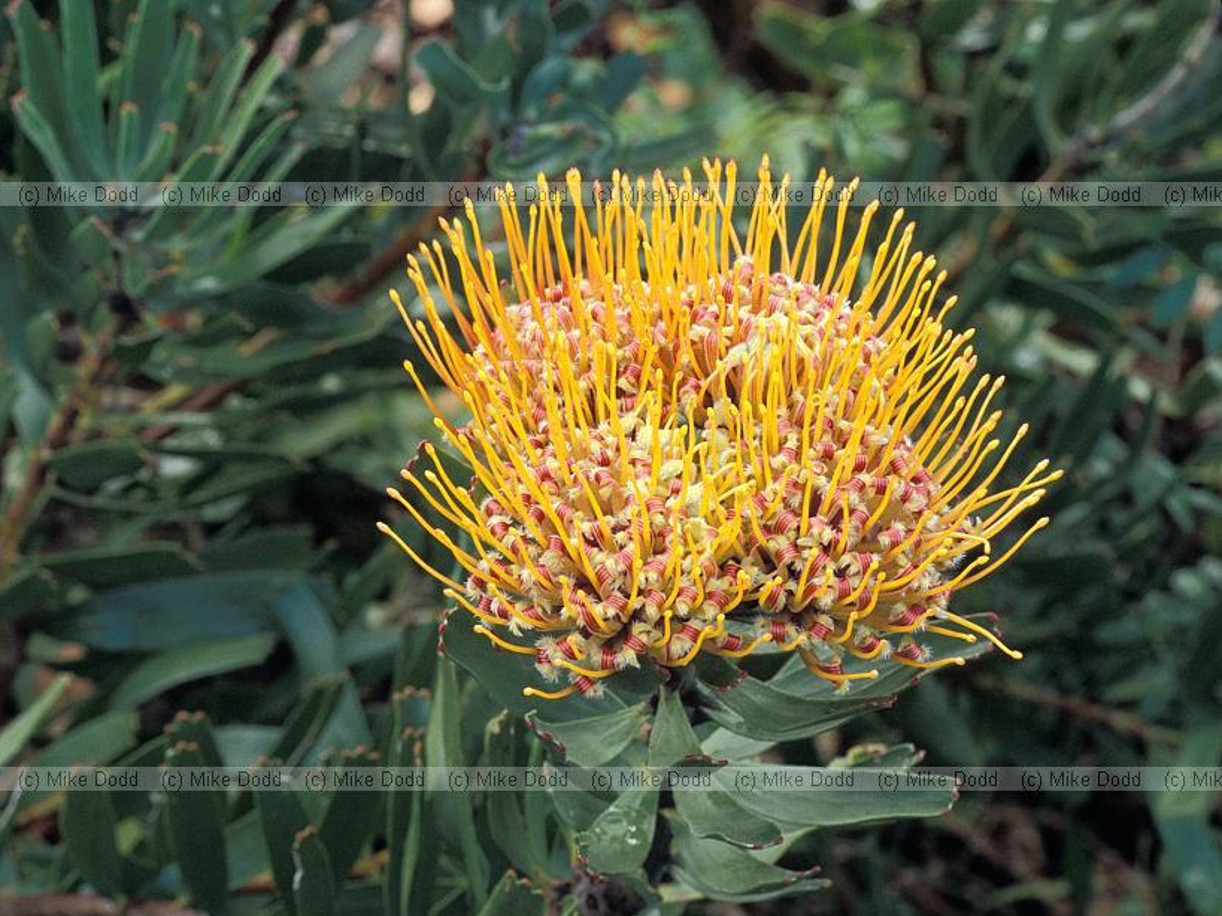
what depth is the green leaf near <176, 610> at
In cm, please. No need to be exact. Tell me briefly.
Maybe 43 cm.
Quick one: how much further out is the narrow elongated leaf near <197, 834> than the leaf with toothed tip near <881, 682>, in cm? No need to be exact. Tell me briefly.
It's 6 cm farther away.
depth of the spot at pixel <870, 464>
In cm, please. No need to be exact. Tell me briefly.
Its depth is about 30 cm.
